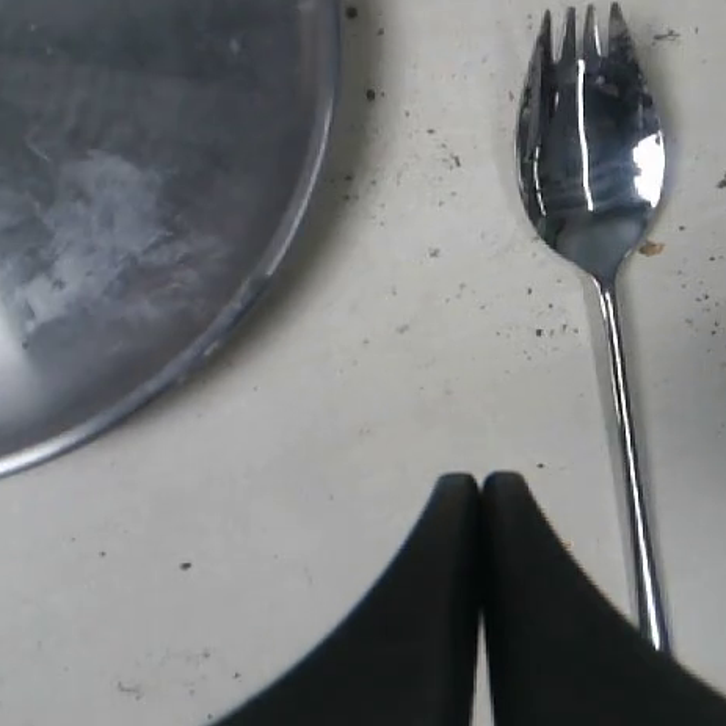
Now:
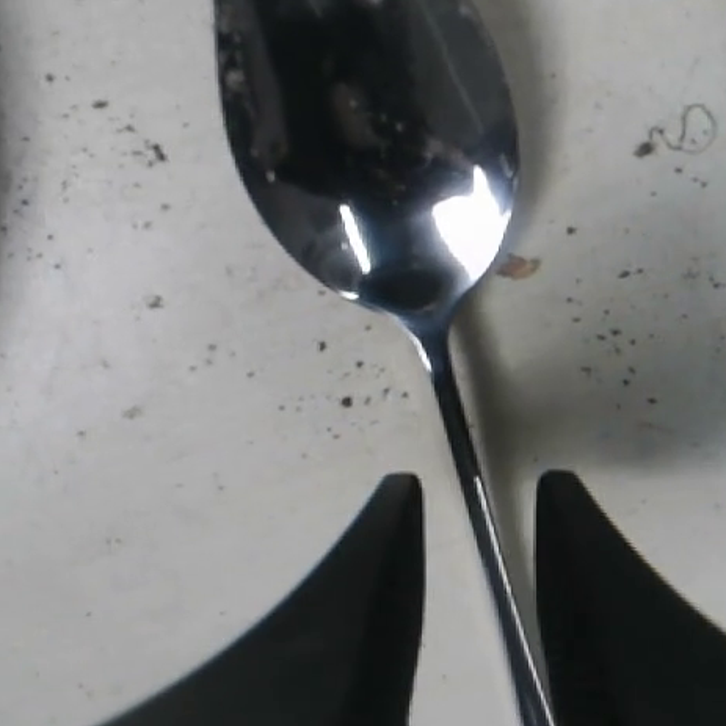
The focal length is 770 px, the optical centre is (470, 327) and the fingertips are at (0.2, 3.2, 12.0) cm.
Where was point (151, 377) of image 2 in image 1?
[420, 303]
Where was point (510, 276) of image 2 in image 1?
[645, 254]
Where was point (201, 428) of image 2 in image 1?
[444, 344]
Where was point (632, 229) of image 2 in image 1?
[716, 231]
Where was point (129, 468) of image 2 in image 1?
[391, 371]
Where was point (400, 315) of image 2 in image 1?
[589, 261]
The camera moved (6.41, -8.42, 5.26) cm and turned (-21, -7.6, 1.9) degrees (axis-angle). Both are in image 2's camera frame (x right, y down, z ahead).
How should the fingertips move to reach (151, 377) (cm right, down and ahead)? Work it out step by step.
Same point in image 1: (420, 303)
Lens distortion: small
Without the rotation = (420, 303) rotated by (21, 7.6, -1.9) degrees = (518, 3)
Shift in y = 3 − 377 = -374 px
Pixels from centre = 3 − 327 = -324 px
Depth = (focal length × move down − pixels from centre × move ahead) ÷ shift = (770 × (-8.42) − (-324) × 5.26) ÷ (-374) = (-6483.4 − (-1704.24)) ÷ (-374) = -4779.16 ÷ (-374) = 12.8 cm
Right of the camera = (x − centre x) × depth ÷ focal length = (151 − 470) × 12.8 ÷ 770 = -5.3 cm
Down from the camera = (y − centre y) × depth ÷ focal length = (377 − 327) × 12.8 ÷ 770 = 0.8 cm
Offset = (right, down, depth) − fingertips = (-5.3, 0.8, 12.8) − (0.2, 3.2, 12.0) = (-5.5, -2.4, 0.8) cm
Between the fingers? no
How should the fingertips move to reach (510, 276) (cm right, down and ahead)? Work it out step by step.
Same point in image 1: (645, 254)
Lens distortion: small
Without the rotation = (645, 254) rotated by (21, 7.6, -1.9) degrees = (777, -75)
Shift in y = -75 − 276 = -351 px
Pixels from centre = -75 − 327 = -402 px
Depth = (focal length × move down − pixels from centre × move ahead) ÷ shift = (770 × (-8.42) − (-402) × 5.26) ÷ (-351) = (-6483.4 − (-2114.52)) ÷ (-351) = -4368.88 ÷ (-351) = 12.4 cm
Right of the camera = (x − centre x) × depth ÷ focal length = (510 − 470) × 12.4 ÷ 770 = 0.6 cm
Down from the camera = (y − centre y) × depth ÷ focal length = (276 − 327) × 12.4 ÷ 770 = -0.8 cm
Offset = (right, down, depth) − fingertips = (0.6, -0.8, 12.4) − (0.2, 3.2, 12.0) = (0.4, -4.0, 0.4) cm
Between the fingers? no
